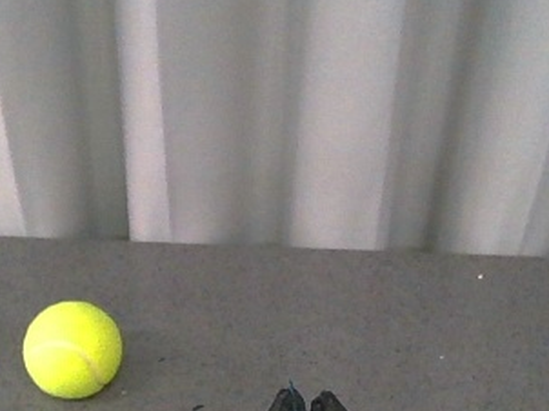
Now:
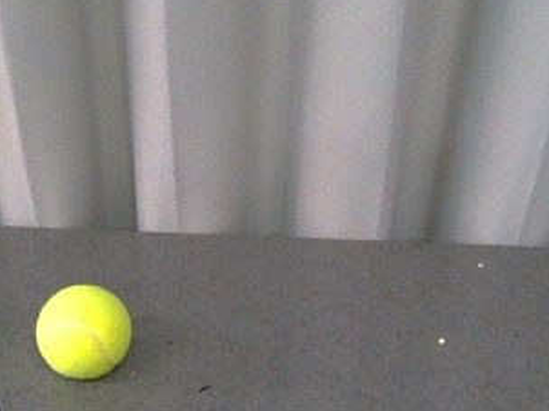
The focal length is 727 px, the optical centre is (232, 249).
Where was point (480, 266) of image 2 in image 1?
[480, 277]
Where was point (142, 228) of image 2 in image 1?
[134, 237]
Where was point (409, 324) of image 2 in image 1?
[408, 339]
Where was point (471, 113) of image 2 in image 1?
[471, 121]
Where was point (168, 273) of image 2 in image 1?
[160, 285]
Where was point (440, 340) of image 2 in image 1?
[440, 356]
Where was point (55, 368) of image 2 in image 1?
[43, 387]
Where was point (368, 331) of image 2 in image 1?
[365, 347]
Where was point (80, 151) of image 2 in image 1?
[71, 159]
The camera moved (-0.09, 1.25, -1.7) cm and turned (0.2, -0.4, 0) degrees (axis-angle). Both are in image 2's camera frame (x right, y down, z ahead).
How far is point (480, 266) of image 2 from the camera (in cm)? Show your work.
In image 1: (480, 277)
Lens distortion: small
With the camera's turn undone = (480, 277) rotated by (-0.2, 0.4, 0) degrees = (486, 280)
Shift in y = 280 - 266 = 14 px
Pixels from centre = 280 - 249 = 31 px
Depth = (focal length * move down - pixels from centre * move ahead) / shift = (727 * 1.25 - 31 * (-1.7)) / 14 = (908.75 - (-52.7)) / 14 = 961.45 / 14 = 68.7 cm
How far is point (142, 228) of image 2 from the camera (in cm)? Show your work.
In image 1: (134, 237)
Lens distortion: small
With the camera's turn undone = (134, 237) rotated by (-0.2, 0.4, 0) degrees = (139, 240)
Shift in y = 240 - 228 = 12 px
Pixels from centre = 240 - 249 = -9 px
Depth = (focal length * move down - pixels from centre * move ahead) / shift = (727 * 1.25 - (-9) * (-1.7)) / 12 = (908.75 - 15.3) / 12 = 893.45 / 12 = 74.5 cm
